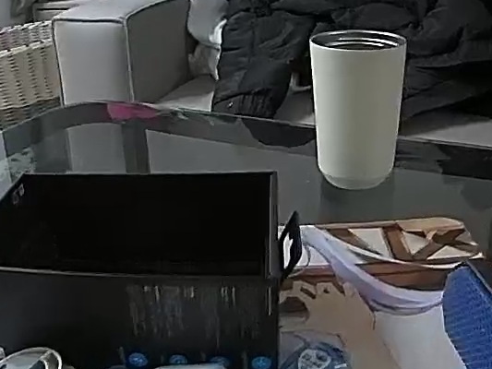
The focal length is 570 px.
The side of the image the open black box seen at (135, 279) must move toward to reach the cream tumbler is the right.
toward the open black box seen at (135, 279), the camera-relative depth direction for the cream tumbler: closer
In image terms, the vertical direction the cream tumbler must move to reach the open black box seen at (135, 279) is down.
